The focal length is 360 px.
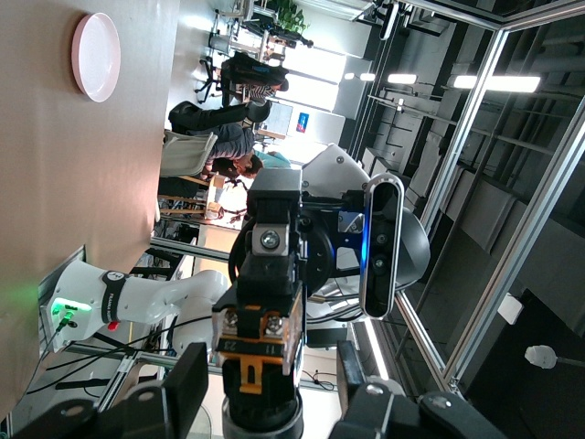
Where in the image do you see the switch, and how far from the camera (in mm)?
[260,352], 115 mm

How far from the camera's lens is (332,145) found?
0.30 metres

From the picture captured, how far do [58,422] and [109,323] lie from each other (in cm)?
84.1

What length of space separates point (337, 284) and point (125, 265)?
108.4cm

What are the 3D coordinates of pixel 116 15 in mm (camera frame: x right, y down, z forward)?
(-411, -478, 806)

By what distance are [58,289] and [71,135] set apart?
13.03 inches

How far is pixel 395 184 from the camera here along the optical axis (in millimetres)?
255

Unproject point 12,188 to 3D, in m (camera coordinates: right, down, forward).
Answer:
(-0.472, -0.057, 0.585)

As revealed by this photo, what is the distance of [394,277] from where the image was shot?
27.5 cm

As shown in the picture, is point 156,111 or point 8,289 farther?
point 156,111

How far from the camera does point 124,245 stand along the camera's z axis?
1.16 m

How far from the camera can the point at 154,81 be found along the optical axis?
112.1 centimetres

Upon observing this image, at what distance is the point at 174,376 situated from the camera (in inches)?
4.99

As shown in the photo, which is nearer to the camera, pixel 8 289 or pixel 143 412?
pixel 143 412

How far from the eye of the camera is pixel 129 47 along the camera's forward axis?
907 millimetres

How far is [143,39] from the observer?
3.242ft

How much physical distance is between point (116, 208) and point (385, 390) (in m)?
1.08

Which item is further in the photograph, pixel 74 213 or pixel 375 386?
pixel 74 213
